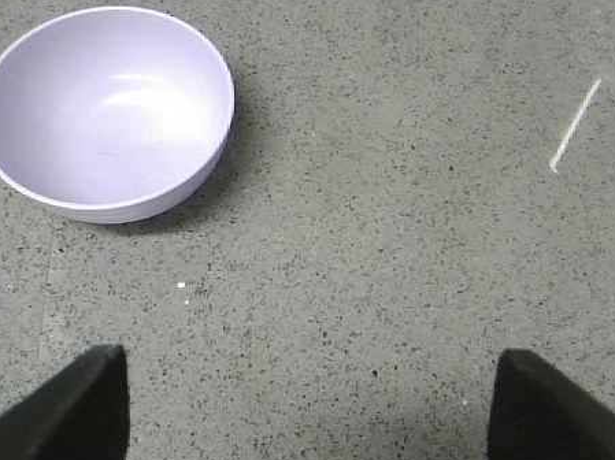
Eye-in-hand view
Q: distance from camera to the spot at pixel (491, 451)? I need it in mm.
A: 122
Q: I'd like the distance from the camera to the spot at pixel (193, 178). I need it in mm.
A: 351
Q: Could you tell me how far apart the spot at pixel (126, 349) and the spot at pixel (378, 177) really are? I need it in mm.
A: 177
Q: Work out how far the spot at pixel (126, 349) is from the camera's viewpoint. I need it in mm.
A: 361
